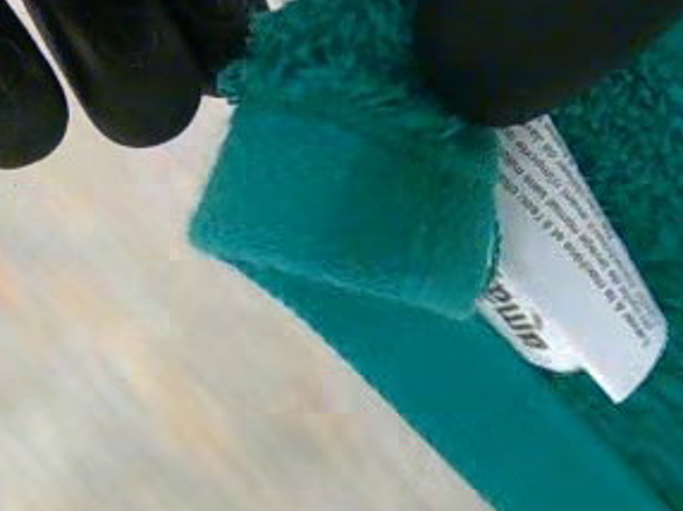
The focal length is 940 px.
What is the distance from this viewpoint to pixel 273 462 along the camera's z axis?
49.6 centimetres

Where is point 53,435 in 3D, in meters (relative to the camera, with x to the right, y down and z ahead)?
(-0.149, 0.093, 0.483)

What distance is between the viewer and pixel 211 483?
19.35 inches

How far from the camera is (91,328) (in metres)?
0.489

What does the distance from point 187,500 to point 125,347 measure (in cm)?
8.4

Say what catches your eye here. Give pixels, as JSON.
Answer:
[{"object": "white care label", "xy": [569, 275]}]

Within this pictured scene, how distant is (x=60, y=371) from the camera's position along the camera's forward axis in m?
0.485

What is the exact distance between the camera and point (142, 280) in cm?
49.4

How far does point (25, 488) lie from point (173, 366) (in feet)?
0.316

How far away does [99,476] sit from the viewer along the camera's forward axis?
1.591 feet

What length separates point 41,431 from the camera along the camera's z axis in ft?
1.582

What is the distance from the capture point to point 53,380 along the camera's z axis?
0.485 metres

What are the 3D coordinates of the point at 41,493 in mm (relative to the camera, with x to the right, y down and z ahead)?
(-153, 121, 480)
